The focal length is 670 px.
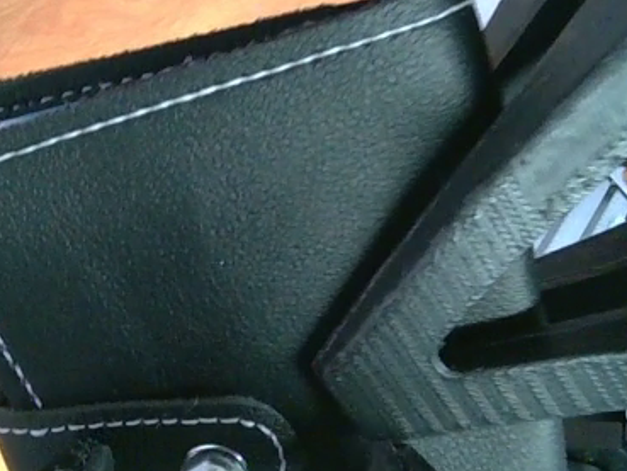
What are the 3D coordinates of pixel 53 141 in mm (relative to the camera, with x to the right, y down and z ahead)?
(-32, -11, 78)

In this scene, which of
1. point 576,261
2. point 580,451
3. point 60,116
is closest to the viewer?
point 60,116

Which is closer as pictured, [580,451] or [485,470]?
[485,470]

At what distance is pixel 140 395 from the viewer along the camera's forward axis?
0.089 meters

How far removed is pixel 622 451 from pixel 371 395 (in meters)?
0.311

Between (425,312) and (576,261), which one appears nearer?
(425,312)

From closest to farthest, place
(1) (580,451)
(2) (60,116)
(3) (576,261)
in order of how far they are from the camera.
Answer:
1. (2) (60,116)
2. (3) (576,261)
3. (1) (580,451)

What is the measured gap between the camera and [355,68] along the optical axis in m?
0.080

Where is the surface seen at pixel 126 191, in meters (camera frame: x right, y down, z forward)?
(-0.023, -0.006, 0.081)

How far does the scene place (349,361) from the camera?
8.5cm

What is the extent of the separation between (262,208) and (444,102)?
0.025 meters

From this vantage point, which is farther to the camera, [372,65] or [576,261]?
[576,261]

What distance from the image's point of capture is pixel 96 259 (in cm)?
8.3

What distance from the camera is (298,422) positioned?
9.2 cm

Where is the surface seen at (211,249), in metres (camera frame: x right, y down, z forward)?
(-0.013, 0.002, 0.084)

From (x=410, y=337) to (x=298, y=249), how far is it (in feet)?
0.058

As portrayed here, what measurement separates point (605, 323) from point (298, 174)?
45mm

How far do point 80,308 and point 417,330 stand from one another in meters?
0.043

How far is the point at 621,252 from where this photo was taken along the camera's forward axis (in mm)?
112

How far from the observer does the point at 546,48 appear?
0.098 metres

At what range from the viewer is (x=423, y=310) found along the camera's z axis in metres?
0.082

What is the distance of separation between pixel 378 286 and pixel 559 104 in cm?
3.0

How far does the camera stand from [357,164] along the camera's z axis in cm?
8.3
